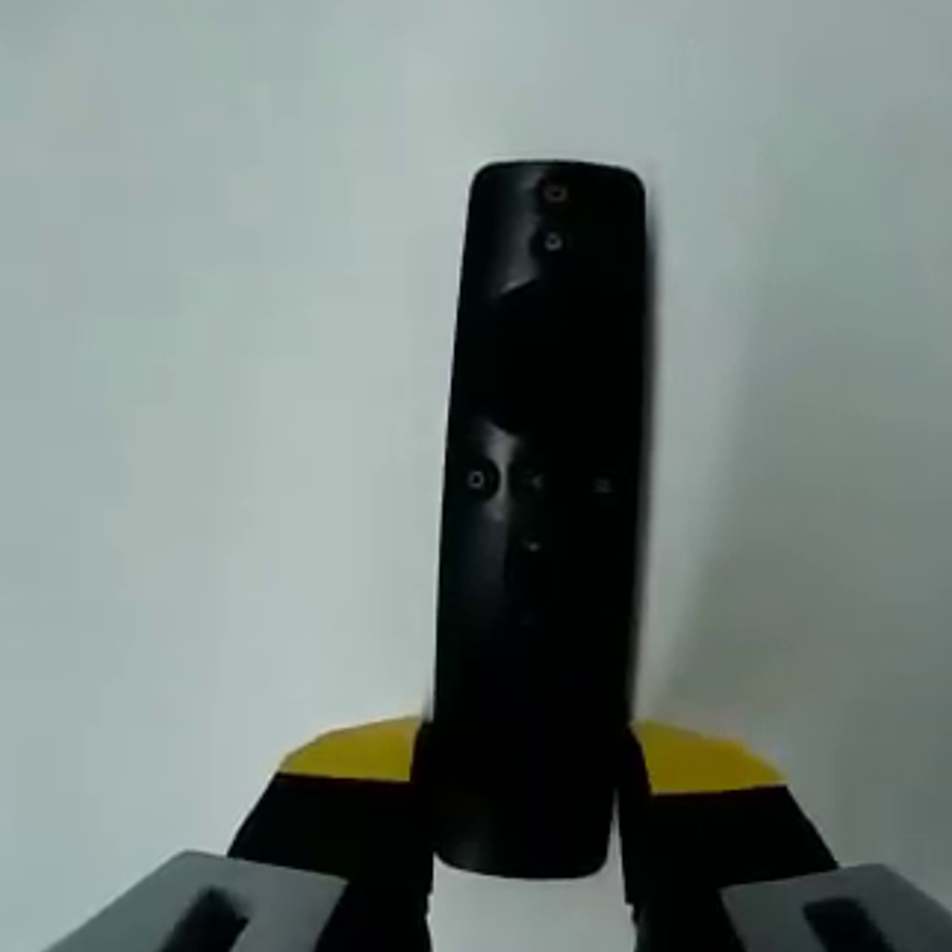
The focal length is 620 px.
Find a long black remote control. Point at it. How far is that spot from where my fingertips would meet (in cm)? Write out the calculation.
Where the fingertips would meet: pixel (523, 655), depth: about 12.4 cm
Long black remote control: pixel (546, 499), depth: about 11.0 cm
Forward = object depth - fingertip depth = 11.0 - 12.4 = -1.4 cm
Right of the fingertips: about 0.4 cm
Down from the fingertips: about -3.5 cm
Distance = sqrt(forward^2 + right^2 + down^2) = sqrt((-1.4)^2 + 0.4^2 + (-3.5)^2) = 3.8 cm
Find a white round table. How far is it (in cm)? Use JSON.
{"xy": [151, 337], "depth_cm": 13.9}
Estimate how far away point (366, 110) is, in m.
0.14
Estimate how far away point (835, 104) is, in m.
0.14
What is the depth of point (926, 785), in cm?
11.5
